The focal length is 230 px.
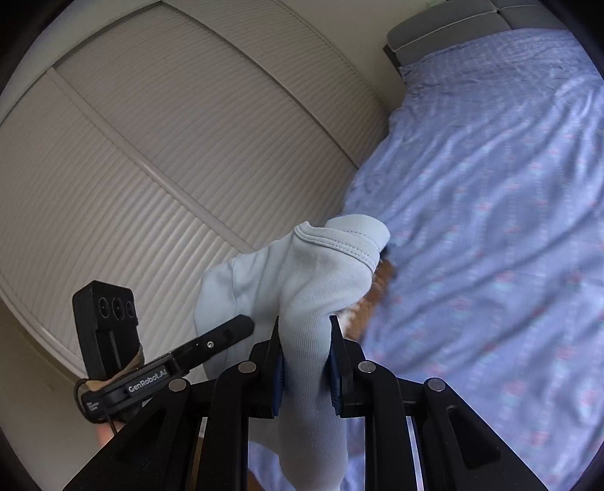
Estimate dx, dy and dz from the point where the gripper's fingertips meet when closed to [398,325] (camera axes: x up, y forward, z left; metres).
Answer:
(-0.053, 0.163, -0.126)

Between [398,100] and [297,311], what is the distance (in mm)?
2208

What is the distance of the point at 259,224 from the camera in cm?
106.5

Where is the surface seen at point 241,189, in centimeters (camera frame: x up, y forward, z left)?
(32.2, 100.9, 29.7)

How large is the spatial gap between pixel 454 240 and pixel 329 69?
1737 mm

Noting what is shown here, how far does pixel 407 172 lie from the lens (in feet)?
1.59

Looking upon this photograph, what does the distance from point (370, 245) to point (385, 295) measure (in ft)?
0.84

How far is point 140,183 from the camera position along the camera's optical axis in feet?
2.38

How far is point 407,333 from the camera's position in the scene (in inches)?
10.75

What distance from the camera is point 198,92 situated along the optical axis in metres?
0.85

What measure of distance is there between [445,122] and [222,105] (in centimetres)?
100.6

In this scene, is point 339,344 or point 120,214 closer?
point 339,344

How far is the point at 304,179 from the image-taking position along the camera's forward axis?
1215 mm

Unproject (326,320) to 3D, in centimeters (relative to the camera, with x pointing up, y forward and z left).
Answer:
(-2.6, 9.8, -0.9)

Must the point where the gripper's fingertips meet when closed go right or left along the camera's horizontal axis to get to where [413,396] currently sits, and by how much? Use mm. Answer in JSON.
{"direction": "right", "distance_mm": 35}

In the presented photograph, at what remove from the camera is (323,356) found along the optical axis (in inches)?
3.62

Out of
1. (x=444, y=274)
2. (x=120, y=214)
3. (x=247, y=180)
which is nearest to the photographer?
(x=444, y=274)

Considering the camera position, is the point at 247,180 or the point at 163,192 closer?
the point at 163,192

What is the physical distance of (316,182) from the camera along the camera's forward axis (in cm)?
125.6

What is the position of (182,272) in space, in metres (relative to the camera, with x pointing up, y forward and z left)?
(-0.050, 0.839, 0.495)

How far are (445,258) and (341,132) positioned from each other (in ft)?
4.49

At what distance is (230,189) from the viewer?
98.0cm

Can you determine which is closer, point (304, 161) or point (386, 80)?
point (304, 161)

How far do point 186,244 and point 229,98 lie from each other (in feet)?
2.59

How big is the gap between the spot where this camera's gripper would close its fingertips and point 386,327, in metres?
0.22

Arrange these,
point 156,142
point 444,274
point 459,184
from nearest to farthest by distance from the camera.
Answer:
1. point 444,274
2. point 459,184
3. point 156,142

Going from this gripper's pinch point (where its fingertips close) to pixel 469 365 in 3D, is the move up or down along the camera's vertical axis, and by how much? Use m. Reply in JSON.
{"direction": "down", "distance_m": 0.077}
